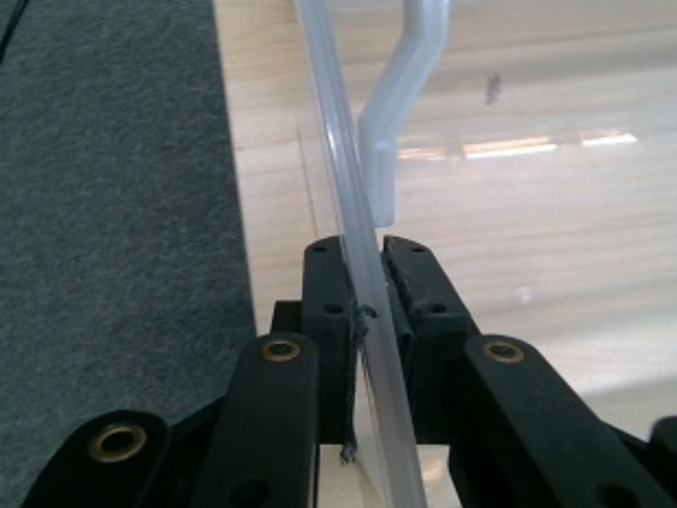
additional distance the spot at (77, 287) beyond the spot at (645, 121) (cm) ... 55.1
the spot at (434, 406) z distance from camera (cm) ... 8.4
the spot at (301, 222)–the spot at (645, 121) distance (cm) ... 15.7
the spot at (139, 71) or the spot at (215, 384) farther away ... spot at (139, 71)
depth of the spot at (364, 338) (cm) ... 8.7
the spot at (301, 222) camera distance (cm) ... 18.6
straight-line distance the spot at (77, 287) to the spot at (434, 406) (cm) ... 81.0
